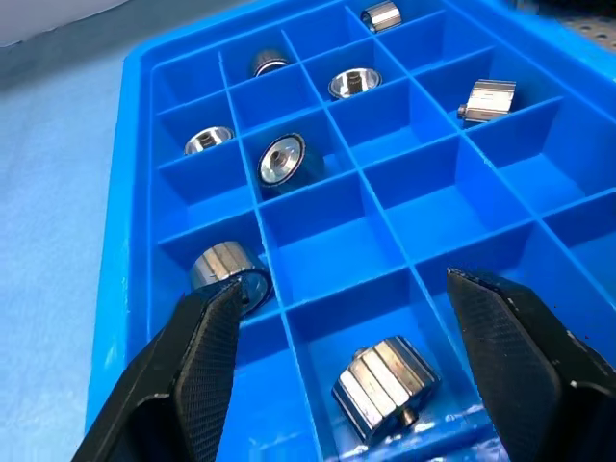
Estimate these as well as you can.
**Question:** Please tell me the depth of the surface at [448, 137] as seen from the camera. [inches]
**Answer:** I'd say 7 in.

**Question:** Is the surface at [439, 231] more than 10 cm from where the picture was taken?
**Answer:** yes

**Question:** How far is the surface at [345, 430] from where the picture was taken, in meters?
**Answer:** Estimated at 0.15 m.

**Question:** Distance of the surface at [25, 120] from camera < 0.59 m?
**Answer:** yes

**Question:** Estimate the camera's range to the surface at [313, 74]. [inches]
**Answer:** Estimated at 10 in.

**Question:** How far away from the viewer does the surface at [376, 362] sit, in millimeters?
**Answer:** The surface at [376, 362] sits about 132 mm away.

